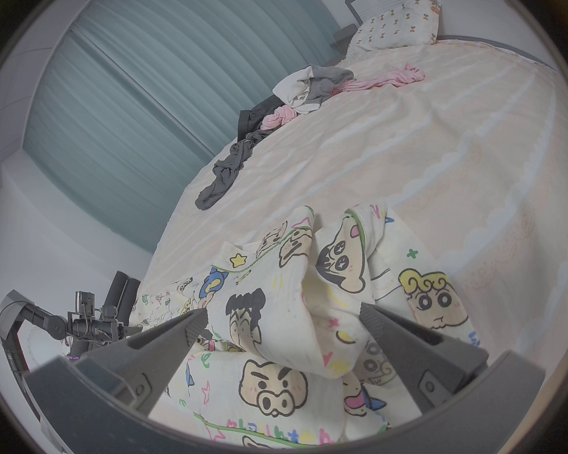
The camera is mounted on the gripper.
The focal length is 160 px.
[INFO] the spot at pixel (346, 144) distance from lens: 0.22 meters
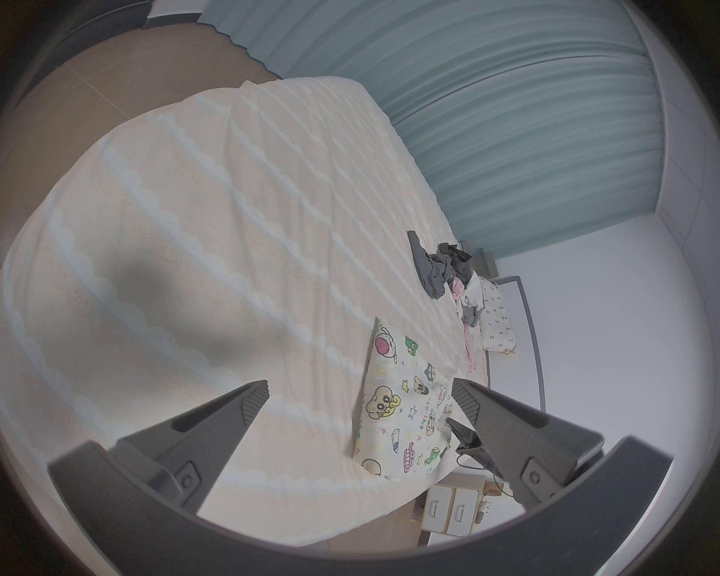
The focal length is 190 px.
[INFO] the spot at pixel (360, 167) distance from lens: 0.42 meters
